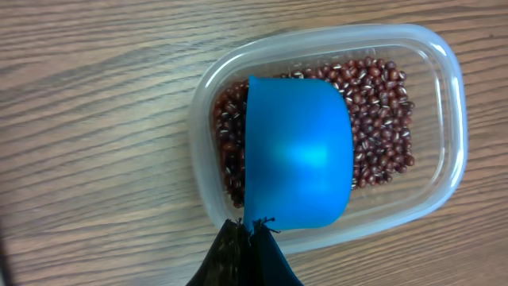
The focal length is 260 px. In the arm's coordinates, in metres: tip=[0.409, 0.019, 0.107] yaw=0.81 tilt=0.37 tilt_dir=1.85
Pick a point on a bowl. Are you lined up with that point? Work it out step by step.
Bowl: at (385, 206)
Spot straight below the gripper: (229, 180)
Offset right in the image ≈ 0.143 m
Offset up in the image ≈ -0.039 m
Image right, in the arm's axes = (cos(yaw), sin(yaw)) = (cos(0.81), sin(0.81)) = (0.689, 0.724)
Image up, in the arm's axes = (-sin(yaw), cos(yaw)) = (-0.724, 0.689)
Move = offset right × image right + offset up × image up = 0.143 × (0.689, 0.724) + (-0.039) × (-0.724, 0.689) = (0.127, 0.077) m
New position = tip + move = (0.409, 0.019) + (0.127, 0.077) = (0.536, 0.096) m
Length of the move = √(0.127² + 0.077²) = 0.149 m
Lined up (within 0.02 m)? 0.149 ≥ 0.02, so no
